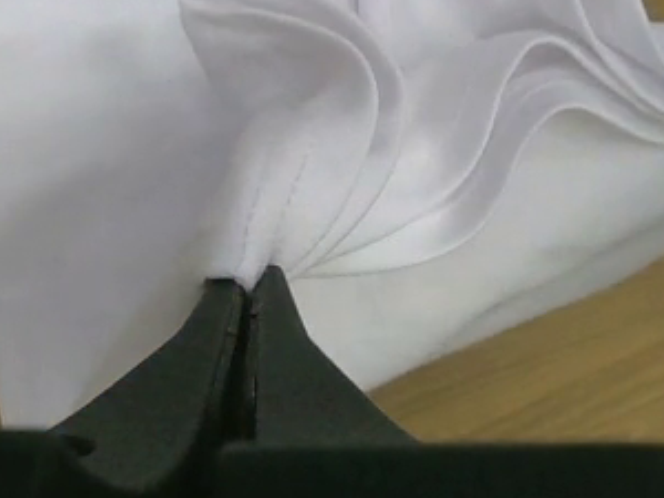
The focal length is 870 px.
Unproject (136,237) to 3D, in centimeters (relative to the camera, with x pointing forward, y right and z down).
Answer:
(24.1, -5.5, -0.3)

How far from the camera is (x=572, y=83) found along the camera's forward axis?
0.624 feet

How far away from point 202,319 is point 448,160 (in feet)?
0.243

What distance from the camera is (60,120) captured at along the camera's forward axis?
23.3cm

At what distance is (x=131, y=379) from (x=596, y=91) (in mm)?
134

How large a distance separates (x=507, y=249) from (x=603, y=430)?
18.5cm

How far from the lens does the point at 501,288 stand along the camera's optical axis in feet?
0.683

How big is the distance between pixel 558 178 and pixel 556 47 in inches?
1.16

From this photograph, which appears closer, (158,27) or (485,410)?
(158,27)

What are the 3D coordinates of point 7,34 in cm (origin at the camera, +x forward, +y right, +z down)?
(22.3, -8.6, -5.7)

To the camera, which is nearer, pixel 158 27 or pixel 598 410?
pixel 158 27

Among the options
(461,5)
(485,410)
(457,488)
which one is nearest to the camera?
(457,488)

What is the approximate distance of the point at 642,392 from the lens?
366 mm

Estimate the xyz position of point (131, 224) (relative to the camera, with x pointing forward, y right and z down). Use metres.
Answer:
(0.241, -0.056, -0.007)

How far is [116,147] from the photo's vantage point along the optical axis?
9.46 inches

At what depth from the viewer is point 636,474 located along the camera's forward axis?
0.111 feet

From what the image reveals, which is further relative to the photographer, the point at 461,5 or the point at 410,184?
the point at 461,5

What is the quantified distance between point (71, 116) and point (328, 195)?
0.108 metres

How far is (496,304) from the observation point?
21.4cm

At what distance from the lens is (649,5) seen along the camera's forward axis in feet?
1.143

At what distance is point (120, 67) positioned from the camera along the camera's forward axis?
0.783 ft

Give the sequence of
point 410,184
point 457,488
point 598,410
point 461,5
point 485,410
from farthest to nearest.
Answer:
point 598,410 → point 485,410 → point 461,5 → point 410,184 → point 457,488
